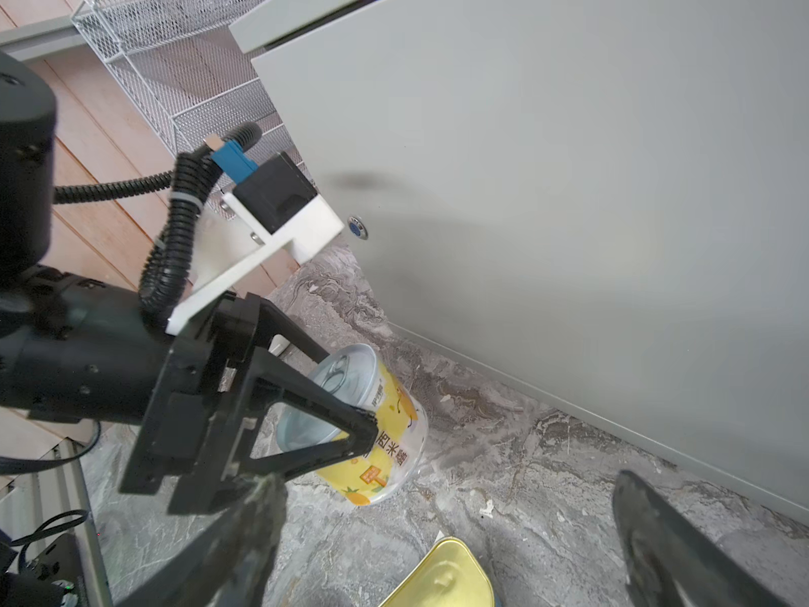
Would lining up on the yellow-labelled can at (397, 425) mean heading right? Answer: No
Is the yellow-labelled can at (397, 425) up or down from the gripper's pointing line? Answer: down
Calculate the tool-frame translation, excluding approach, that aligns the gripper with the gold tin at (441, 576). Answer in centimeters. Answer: left by 0.1; down by 17.6
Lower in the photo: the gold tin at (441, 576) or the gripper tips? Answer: The gold tin at (441, 576)
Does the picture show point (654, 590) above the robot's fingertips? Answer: No
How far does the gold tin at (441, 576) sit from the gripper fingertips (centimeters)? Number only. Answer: 18.7
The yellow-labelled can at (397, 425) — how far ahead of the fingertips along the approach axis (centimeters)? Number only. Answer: 9.0
